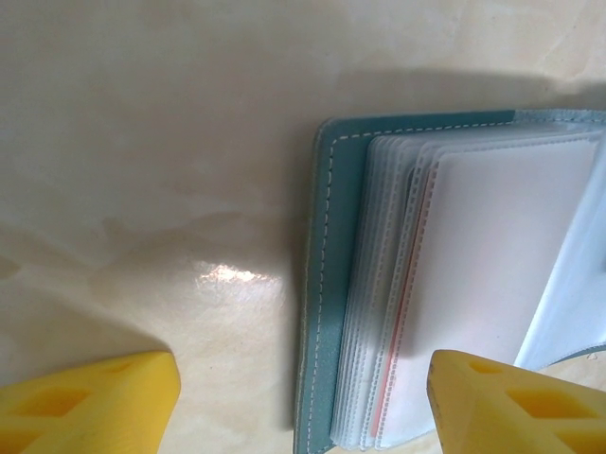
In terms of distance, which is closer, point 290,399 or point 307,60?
point 307,60

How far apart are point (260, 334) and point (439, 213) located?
54 mm

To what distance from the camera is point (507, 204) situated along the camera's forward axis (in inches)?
3.29

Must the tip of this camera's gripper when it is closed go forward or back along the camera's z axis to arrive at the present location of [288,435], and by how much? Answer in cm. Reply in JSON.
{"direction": "forward", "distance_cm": 2.7}

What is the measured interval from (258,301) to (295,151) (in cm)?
3.8

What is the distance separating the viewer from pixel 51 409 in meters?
0.07

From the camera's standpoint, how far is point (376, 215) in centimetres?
7.7

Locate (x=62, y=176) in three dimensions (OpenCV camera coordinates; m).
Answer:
(-0.040, -0.009, 0.064)

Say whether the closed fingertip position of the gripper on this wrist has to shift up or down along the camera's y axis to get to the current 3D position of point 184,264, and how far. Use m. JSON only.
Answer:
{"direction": "up", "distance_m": 0.027}

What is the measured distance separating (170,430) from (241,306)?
0.137 ft

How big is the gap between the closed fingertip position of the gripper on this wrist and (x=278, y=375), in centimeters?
1.6

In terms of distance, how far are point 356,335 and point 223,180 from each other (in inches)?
1.91

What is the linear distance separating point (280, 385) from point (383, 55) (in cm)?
9.1

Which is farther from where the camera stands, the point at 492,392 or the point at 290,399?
the point at 290,399

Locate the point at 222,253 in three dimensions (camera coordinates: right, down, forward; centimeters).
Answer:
(-1.7, 0.5, 8.2)

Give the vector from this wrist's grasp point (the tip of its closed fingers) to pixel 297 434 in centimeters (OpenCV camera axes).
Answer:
(-0.1, 2.5, 1.4)

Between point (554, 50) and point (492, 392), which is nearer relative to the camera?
point (492, 392)

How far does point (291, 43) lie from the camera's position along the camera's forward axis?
0.07 m

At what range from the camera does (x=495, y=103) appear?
94mm

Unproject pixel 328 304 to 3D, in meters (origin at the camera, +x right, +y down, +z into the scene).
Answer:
(0.007, 0.017, 0.087)

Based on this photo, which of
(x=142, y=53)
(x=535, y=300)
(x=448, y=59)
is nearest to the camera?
(x=142, y=53)

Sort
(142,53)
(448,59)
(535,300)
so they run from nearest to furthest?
(142,53) → (448,59) → (535,300)

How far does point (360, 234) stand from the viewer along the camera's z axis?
81mm

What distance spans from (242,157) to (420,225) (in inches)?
1.52

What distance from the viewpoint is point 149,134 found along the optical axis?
66 millimetres

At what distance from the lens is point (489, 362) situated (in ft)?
0.27

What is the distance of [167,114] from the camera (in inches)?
2.60
